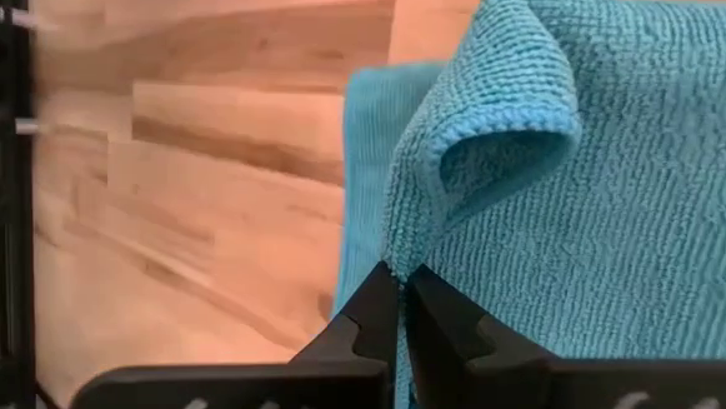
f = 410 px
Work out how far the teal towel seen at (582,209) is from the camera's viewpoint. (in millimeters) approximately 126mm
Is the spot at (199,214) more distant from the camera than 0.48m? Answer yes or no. no
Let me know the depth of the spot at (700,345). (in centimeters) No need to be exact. approximately 12cm
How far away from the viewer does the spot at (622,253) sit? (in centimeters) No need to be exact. approximately 12cm
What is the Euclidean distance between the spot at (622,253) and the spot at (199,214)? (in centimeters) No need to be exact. approximately 24cm
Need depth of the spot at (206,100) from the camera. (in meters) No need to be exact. approximately 0.26m
